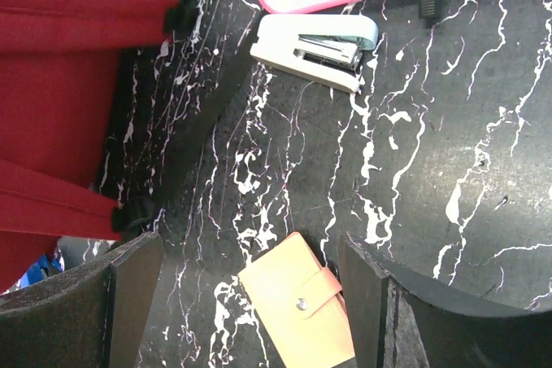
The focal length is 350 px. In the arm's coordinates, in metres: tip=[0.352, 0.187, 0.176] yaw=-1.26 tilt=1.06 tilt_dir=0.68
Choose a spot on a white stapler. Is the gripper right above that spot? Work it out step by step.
White stapler: at (307, 41)
Spot straight below the gripper: (363, 232)
Offset right in the image ≈ -0.032 m
Offset up in the image ≈ 0.156 m
Image right, in the arm's axes = (cos(yaw), sin(yaw)) = (cos(-1.26), sin(-1.26)) = (0.306, -0.952)
Image up, in the arm's axes = (-sin(yaw), cos(yaw)) = (0.952, 0.306)
Move = offset right × image right + offset up × image up = -0.032 × (0.306, -0.952) + 0.156 × (0.952, 0.306) = (0.139, 0.078) m
Target = tip + move = (0.352, 0.187) + (0.139, 0.078) = (0.491, 0.265) m
Distance to move = √(0.139² + 0.078²) = 0.159 m
Lined up (within 0.02 m)? 0.159 ≥ 0.02, so no
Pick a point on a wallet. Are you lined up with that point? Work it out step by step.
Wallet: at (293, 288)
Spot straight below the gripper: (363, 232)
Offset right in the image ≈ -0.056 m
Offset up in the image ≈ -0.046 m
Image right, in the arm's axes = (cos(yaw), sin(yaw)) = (cos(-1.26), sin(-1.26)) = (0.306, -0.952)
Image up, in the arm's axes = (-sin(yaw), cos(yaw)) = (0.952, 0.306)
Move = offset right × image right + offset up × image up = -0.056 × (0.306, -0.952) + (-0.046) × (0.952, 0.306) = (-0.061, 0.039) m
Target = tip + move = (0.352, 0.187) + (-0.061, 0.039) = (0.291, 0.226) m
Distance to move = √((-0.061)² + 0.039²) = 0.072 m
Lined up (within 0.02 m)? 0.072 ≥ 0.02, so no
